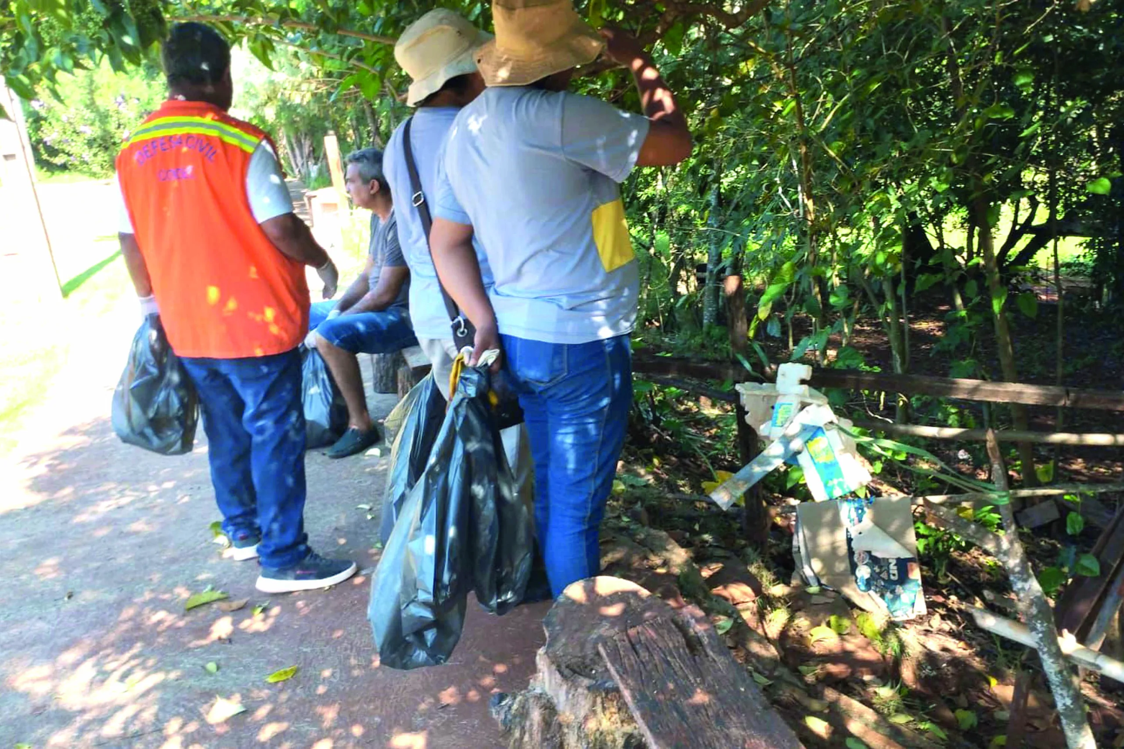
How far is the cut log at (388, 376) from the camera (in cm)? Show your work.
Edges: (397, 351), (397, 395)
True size ~ 27.1 cm
Size in the image = 395 - 351 = 44 px
Focal length ~ 870 px
Depth = focal length * true size / size in the image = 870 * 27.1 / 44 = 535.8 cm
